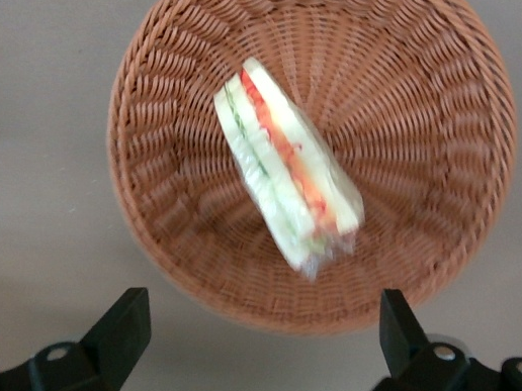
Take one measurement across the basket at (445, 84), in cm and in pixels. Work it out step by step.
Real span ≈ 28.4 cm
Edges: (109, 113), (513, 153)
Span in the image = √((513 - 109)² + (153 - 113)²) = 406 px
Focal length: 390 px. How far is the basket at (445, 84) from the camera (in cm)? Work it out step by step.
Depth = focal length × real span / span in the image = 390 × 28.4 / 406 = 27.3 cm
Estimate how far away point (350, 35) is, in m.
0.299
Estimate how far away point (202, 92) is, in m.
0.311
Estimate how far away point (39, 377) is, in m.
0.095
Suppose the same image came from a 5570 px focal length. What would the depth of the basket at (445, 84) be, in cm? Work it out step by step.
Depth = focal length × real span / span in the image = 5570 × 28.4 / 406 = 389.6 cm
